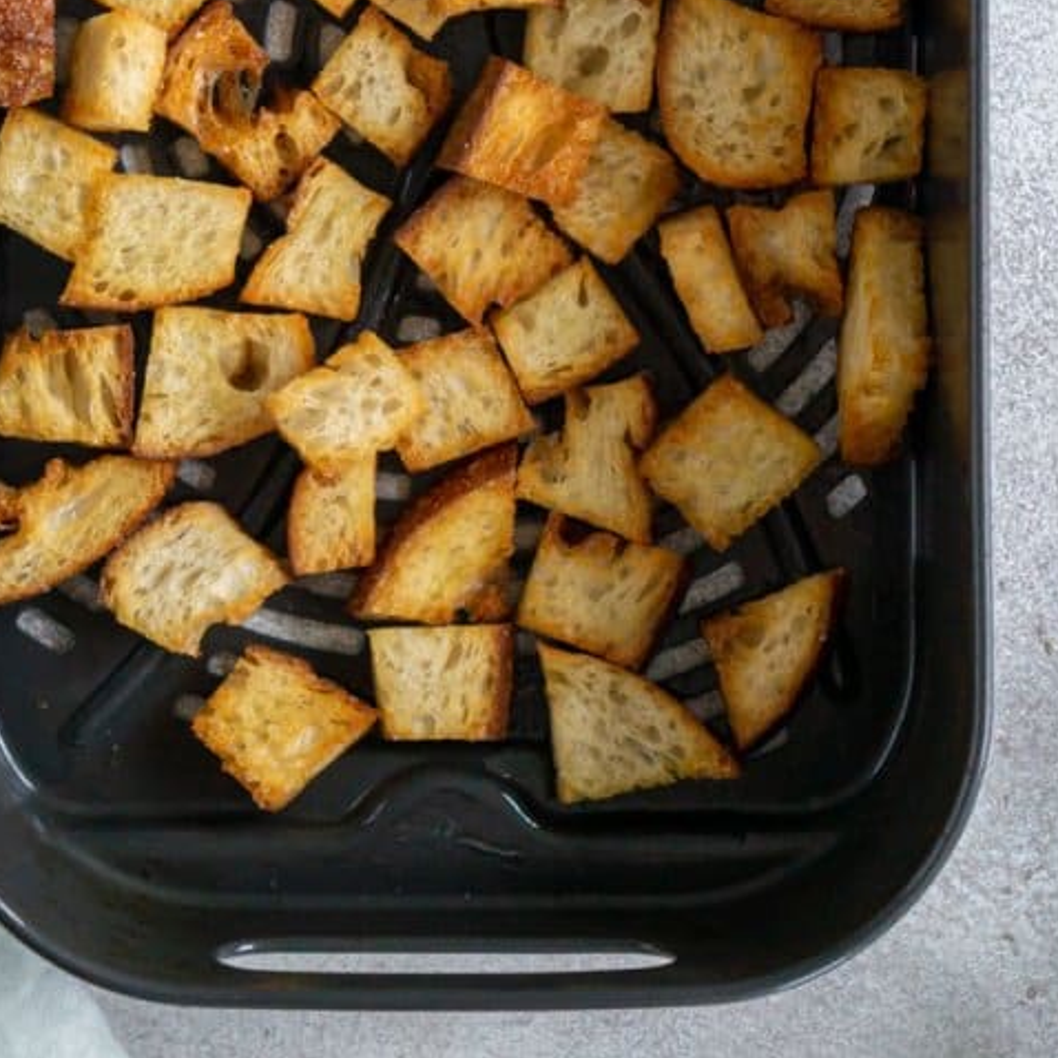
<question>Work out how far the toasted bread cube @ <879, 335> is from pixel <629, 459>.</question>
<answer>roughly 0.045 m</answer>
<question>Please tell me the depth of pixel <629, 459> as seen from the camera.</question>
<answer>roughly 0.506 m</answer>
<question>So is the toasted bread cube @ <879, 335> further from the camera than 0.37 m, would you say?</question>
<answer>yes</answer>
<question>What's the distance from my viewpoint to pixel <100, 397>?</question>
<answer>roughly 0.500 m</answer>
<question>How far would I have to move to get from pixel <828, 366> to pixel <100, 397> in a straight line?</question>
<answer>roughly 0.118 m</answer>
